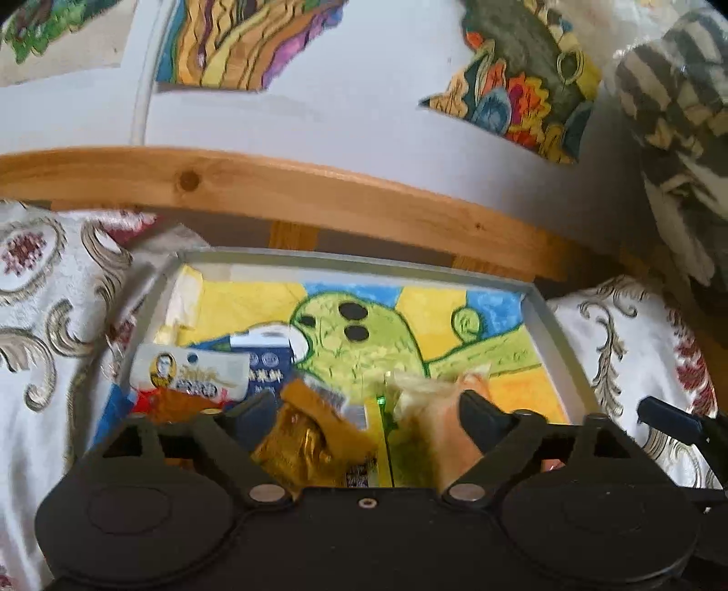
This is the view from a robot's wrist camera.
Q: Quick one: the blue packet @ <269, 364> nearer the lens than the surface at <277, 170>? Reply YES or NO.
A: YES
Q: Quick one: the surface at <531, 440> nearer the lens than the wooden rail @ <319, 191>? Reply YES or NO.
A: YES
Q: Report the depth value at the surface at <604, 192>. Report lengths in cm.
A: About 39.8 cm.
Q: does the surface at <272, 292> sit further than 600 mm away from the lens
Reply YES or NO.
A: NO
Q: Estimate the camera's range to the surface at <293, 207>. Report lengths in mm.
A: Its depth is about 291 mm.
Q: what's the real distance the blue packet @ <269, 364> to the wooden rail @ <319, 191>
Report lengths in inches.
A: About 6.2 in.
